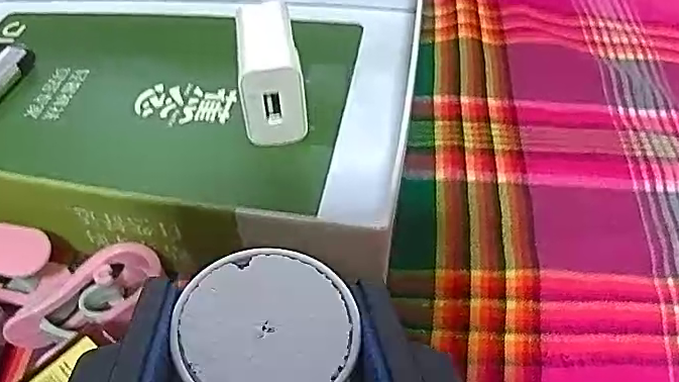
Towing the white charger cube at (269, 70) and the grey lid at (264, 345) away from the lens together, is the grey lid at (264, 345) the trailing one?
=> yes
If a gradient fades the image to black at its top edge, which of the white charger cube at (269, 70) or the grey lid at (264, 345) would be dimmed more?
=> the white charger cube
